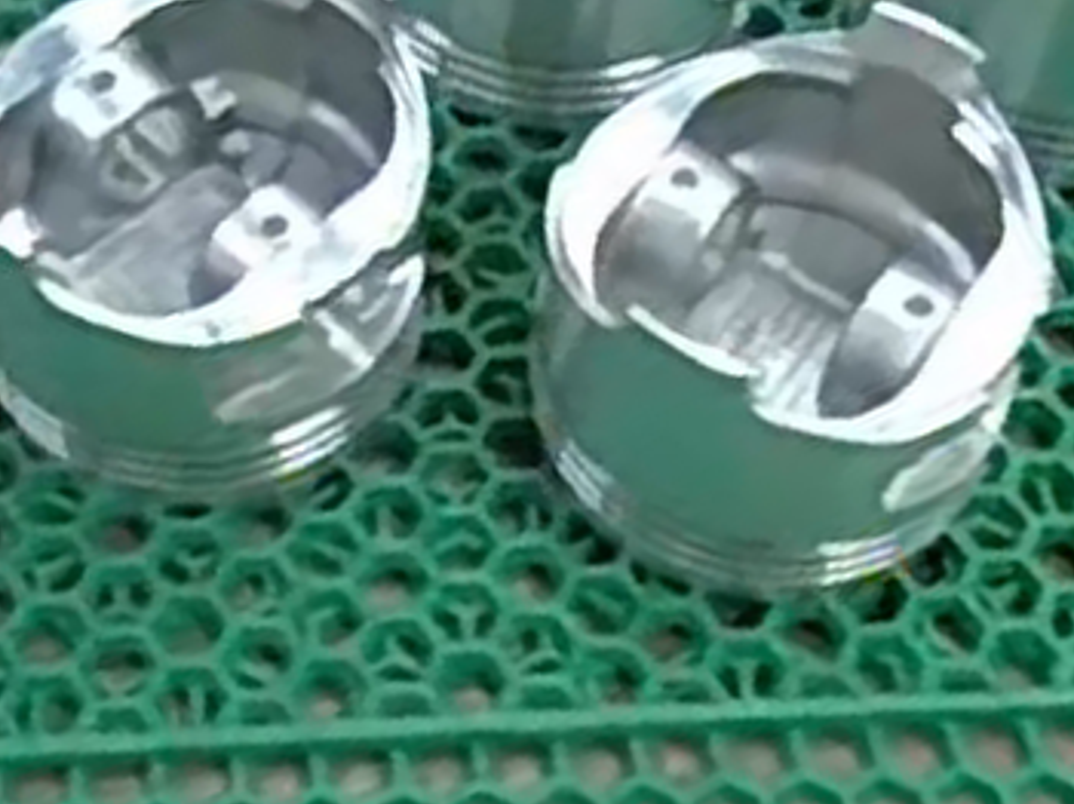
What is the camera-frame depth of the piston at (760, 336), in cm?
35.3
